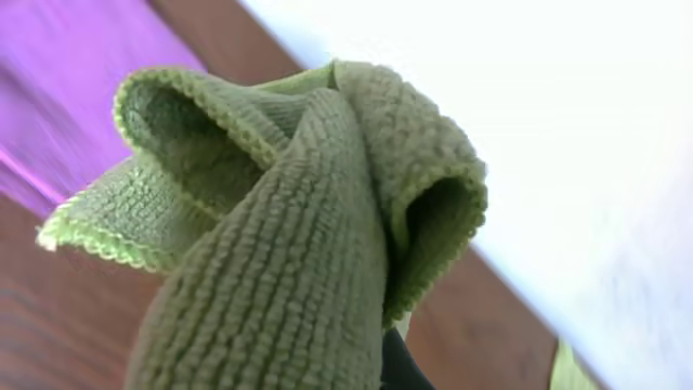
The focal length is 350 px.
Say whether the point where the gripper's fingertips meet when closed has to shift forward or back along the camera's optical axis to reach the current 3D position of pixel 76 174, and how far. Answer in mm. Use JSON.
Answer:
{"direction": "forward", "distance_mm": 102}

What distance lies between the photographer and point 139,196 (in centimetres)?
9.5

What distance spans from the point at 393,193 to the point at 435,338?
383 millimetres

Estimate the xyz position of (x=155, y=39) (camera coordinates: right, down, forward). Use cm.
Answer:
(-13.1, -10.6, 23.6)

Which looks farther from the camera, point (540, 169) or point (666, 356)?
point (666, 356)

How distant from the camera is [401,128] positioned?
0.09 meters

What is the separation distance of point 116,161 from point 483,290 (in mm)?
456

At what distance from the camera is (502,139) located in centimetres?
36.6

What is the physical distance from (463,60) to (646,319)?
0.48m

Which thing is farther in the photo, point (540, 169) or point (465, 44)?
point (540, 169)

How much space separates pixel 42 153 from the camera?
7.39 inches

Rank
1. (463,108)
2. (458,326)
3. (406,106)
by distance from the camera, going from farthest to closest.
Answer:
(458,326) > (463,108) > (406,106)

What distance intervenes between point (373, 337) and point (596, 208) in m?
0.43

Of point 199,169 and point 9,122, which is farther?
point 9,122

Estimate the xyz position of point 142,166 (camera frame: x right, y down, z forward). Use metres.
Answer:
(-0.058, -0.008, 0.097)

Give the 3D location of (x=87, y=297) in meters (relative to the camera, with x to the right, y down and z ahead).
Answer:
(-0.167, 0.065, 0.221)

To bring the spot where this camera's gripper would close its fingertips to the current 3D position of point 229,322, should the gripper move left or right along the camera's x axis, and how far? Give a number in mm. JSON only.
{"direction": "left", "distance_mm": 17}

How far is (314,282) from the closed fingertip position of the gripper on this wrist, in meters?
0.04

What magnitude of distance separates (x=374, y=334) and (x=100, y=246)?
3.01 inches

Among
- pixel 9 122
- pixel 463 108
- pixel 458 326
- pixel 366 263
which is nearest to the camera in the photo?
pixel 366 263

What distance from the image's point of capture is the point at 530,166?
384 mm

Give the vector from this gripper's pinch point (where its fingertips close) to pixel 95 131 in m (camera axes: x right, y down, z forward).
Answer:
(-0.150, -0.072, 0.112)

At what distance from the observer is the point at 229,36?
31.7 centimetres

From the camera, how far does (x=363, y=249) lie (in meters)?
0.07

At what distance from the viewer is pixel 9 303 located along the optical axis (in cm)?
19.9

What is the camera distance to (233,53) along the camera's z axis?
317 millimetres
